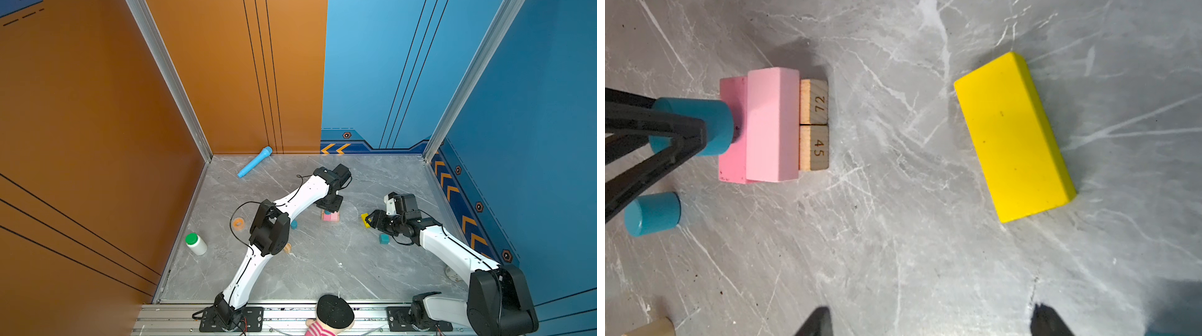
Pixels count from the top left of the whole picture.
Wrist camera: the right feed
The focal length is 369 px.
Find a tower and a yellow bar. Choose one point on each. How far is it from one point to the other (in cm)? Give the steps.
Tower: at (765, 124), depth ≈ 20.8 cm
Yellow bar: at (1014, 134), depth ≈ 14.9 cm
Offset in the image plane ≈ 12.7 cm
Depth offset = 20.8 - 14.9 = 5.9 cm
Distance = √(offset in the image plane² + depth offset²) = √(12.7² + 5.9²) = 14.0 cm
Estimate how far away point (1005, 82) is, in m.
0.152
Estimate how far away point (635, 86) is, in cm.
36.1
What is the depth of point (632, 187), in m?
0.170
